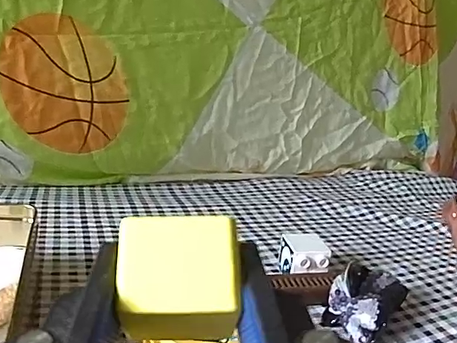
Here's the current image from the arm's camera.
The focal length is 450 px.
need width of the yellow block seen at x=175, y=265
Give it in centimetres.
I'd put it at 2.8 cm.
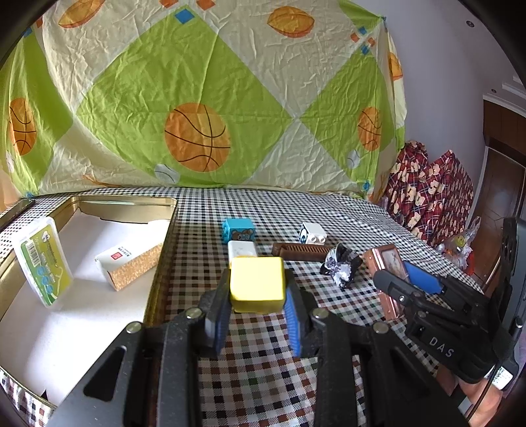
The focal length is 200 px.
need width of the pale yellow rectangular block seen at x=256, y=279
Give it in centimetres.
I'd put it at 2.8 cm.
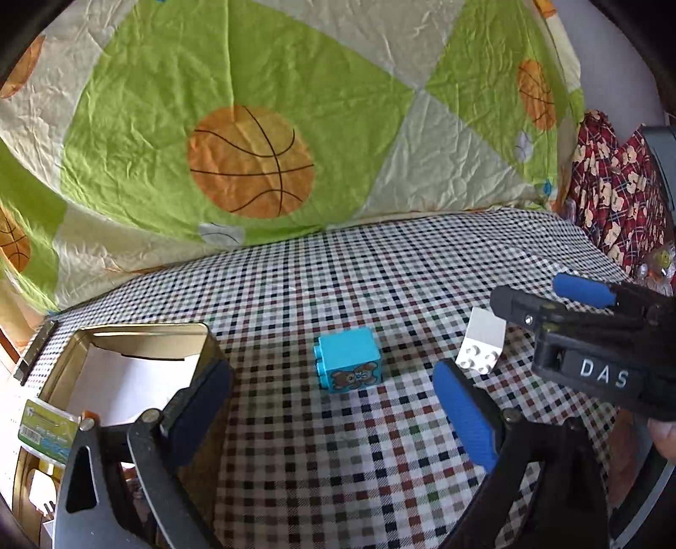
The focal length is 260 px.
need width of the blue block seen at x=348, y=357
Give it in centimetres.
I'd put it at 4.3 cm.
